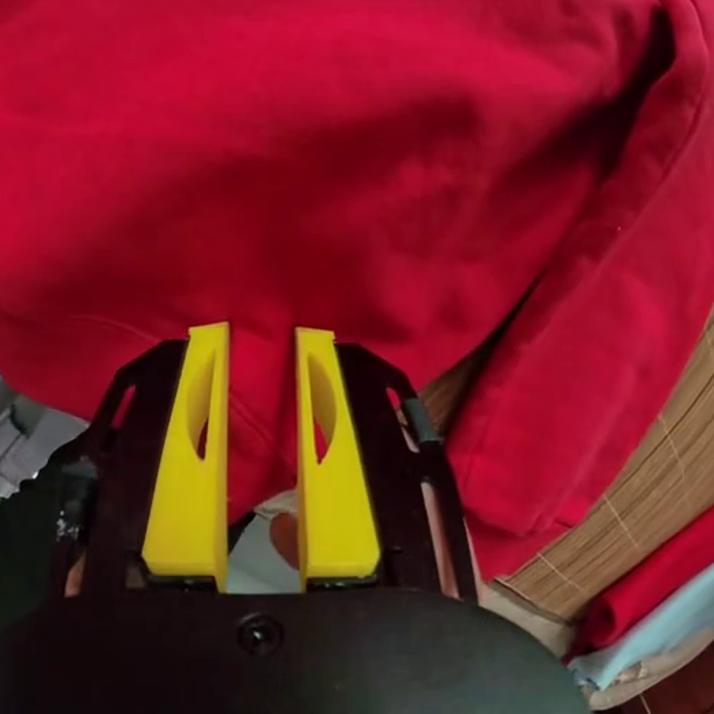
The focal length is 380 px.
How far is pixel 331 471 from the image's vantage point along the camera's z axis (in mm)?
78

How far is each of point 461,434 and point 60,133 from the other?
0.719ft

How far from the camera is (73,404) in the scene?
0.484ft

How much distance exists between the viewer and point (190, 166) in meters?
0.102

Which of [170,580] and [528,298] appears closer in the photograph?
[170,580]

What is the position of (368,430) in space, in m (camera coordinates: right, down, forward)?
(0.003, 0.017, 0.088)

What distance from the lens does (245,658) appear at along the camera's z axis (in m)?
0.041

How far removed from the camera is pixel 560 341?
182 millimetres

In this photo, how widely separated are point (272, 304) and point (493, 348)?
11.6 cm

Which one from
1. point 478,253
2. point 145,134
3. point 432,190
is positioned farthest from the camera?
point 478,253

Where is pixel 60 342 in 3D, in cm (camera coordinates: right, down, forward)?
(-12.8, -0.6, 13.2)

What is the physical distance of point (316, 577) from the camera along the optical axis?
62 millimetres

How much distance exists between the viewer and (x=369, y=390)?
99 millimetres

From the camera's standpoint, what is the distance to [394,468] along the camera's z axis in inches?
3.18

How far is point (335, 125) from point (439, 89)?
0.120 feet

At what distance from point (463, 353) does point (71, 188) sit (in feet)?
0.577

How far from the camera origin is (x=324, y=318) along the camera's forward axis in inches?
6.12

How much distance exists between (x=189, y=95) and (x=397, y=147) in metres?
0.070

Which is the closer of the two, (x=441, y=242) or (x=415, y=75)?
(x=415, y=75)

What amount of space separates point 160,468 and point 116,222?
8.7cm

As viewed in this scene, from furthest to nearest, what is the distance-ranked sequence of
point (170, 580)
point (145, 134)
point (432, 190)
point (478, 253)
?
point (478, 253), point (432, 190), point (145, 134), point (170, 580)

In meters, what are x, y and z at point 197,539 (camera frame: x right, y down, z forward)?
(-0.027, 0.033, 0.060)

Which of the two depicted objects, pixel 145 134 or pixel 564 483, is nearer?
pixel 145 134
